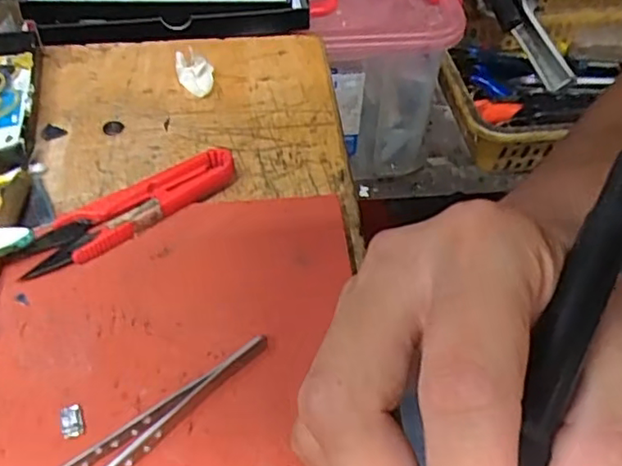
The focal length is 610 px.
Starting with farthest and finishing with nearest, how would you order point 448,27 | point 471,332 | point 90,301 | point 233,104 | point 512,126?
point 512,126
point 448,27
point 233,104
point 90,301
point 471,332

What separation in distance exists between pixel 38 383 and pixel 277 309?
0.293 ft

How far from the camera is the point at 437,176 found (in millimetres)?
563

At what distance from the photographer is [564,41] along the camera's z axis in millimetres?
622

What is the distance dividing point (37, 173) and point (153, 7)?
0.484 ft

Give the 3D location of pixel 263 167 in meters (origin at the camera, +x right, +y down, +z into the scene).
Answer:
(-0.023, -0.032, 0.295)

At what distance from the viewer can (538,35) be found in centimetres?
56.9

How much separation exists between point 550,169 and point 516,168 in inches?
11.14

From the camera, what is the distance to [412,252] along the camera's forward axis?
172mm

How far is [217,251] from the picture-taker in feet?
0.838

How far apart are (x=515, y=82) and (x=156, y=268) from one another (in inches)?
17.80

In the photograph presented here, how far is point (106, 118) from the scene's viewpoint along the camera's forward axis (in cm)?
31.5

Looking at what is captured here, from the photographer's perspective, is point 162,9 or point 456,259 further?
point 162,9

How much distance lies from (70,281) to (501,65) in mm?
461

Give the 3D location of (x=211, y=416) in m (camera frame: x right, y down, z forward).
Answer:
(-0.034, 0.062, 0.206)

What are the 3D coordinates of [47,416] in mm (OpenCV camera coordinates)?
(-89, 62, 202)

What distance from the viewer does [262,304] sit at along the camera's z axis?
0.782 ft

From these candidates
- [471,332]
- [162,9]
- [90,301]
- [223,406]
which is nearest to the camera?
[471,332]

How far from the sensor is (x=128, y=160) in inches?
11.62

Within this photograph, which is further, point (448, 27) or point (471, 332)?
point (448, 27)

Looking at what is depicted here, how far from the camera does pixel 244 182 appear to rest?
11.33 inches

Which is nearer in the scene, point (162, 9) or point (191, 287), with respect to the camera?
point (191, 287)

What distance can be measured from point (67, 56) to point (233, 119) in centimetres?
11.5
